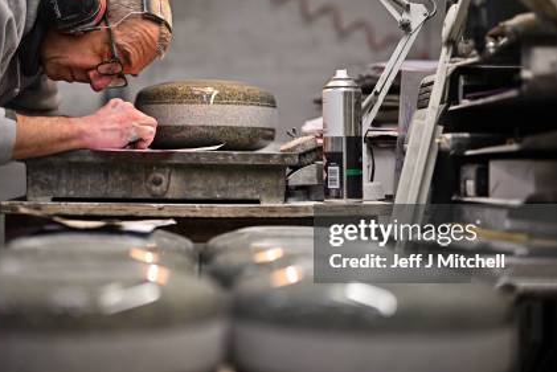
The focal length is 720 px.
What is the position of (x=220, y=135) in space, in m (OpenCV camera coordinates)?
(-0.14, -0.12, 1.78)

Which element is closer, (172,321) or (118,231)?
(172,321)

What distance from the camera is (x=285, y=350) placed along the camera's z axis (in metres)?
0.60

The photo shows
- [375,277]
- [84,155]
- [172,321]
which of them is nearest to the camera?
[172,321]

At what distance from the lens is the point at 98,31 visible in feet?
5.84

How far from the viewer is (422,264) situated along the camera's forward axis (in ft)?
3.28

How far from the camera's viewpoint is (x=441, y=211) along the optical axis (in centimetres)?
133

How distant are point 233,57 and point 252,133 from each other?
251 cm

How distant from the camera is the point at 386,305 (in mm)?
611

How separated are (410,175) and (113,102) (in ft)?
2.52

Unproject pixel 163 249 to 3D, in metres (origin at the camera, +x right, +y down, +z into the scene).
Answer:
(-0.15, 0.08, 0.95)

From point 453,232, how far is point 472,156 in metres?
0.13

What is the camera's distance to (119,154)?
1646 mm

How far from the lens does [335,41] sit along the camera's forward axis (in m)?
4.28

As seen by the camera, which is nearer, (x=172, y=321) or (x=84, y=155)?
(x=172, y=321)

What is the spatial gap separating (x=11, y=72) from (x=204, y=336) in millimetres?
1431

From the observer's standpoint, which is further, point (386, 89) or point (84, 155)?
point (386, 89)

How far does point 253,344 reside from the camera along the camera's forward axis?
62cm

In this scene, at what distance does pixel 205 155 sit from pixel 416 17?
0.78 metres

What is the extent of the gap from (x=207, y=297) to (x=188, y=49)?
3.72 meters

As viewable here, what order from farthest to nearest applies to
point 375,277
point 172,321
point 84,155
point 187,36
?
point 187,36 > point 84,155 > point 375,277 > point 172,321

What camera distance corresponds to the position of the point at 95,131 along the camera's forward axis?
1.65 m

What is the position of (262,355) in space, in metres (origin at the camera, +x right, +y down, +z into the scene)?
(-0.01, 0.14, 0.61)
